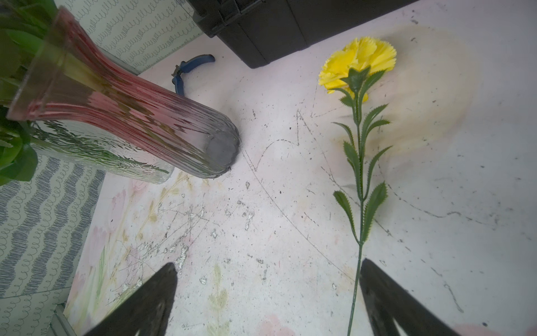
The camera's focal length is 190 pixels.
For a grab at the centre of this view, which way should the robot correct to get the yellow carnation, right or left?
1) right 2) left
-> 1
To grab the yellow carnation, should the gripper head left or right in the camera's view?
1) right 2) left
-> 1
